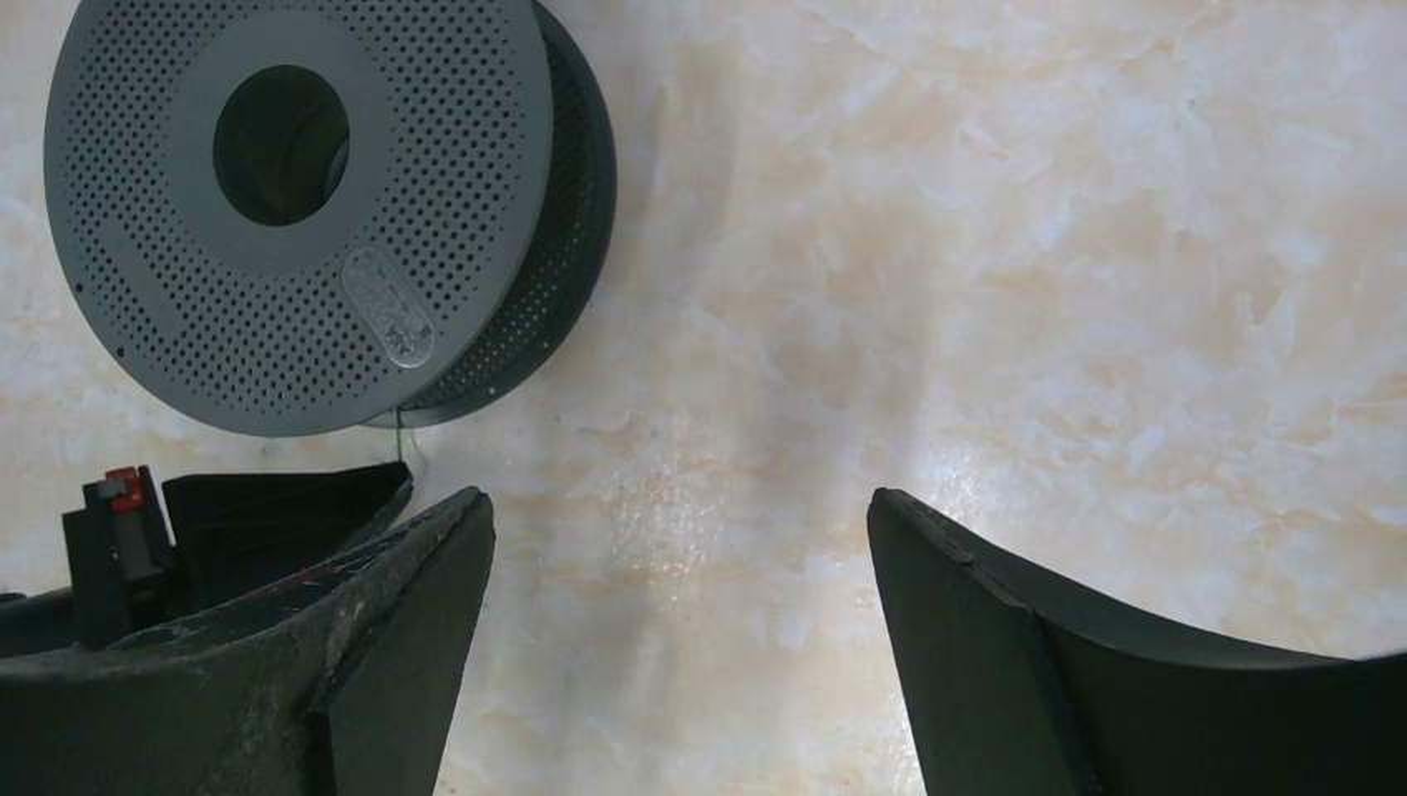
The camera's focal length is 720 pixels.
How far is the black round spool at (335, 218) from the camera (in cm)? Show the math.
Real size ≈ 20.6 cm
Endpoints: (50, 218), (611, 218)
Size in pixels = 611 - 50 = 561 px
Distance = focal length * real size / size in pixels = 720 * 20.6 / 561 = 26.4 cm
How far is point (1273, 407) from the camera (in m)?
0.24
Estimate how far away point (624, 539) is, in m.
0.29
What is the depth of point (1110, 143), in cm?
25.0
